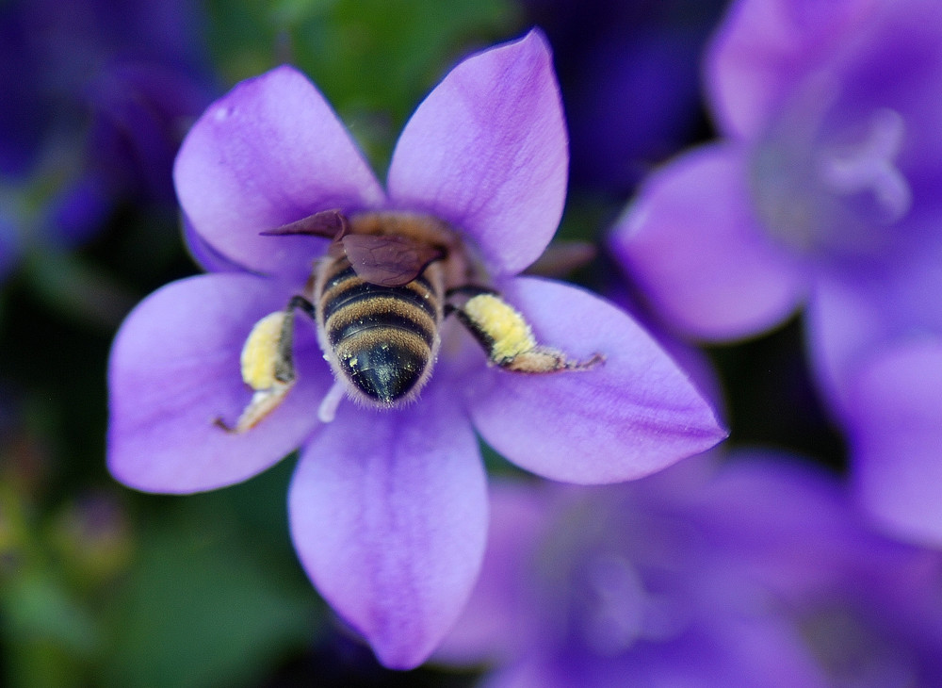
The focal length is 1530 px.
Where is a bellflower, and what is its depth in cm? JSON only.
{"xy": [419, 450], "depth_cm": 5.5}
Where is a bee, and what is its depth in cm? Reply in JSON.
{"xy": [385, 315], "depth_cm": 4.9}
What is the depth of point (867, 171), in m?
0.069
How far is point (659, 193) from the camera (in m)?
0.059
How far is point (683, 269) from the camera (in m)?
0.060
